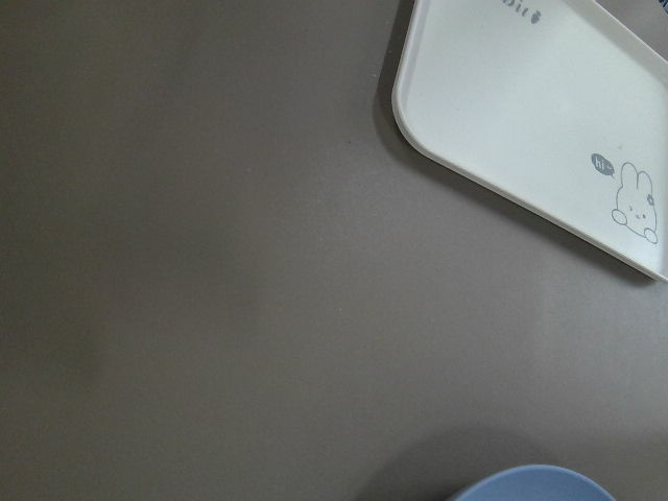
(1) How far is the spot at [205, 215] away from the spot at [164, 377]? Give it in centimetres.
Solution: Roughly 8.0 centimetres in a straight line.
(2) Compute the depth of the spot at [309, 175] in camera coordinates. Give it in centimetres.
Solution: That's 27.5 centimetres.
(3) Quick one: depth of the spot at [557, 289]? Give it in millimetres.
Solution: Somewhere near 347 millimetres.
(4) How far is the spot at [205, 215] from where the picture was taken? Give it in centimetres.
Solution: Looks like 24.4 centimetres.
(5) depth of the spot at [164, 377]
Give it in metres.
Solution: The depth is 0.221 metres.
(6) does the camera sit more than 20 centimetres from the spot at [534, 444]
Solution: Yes
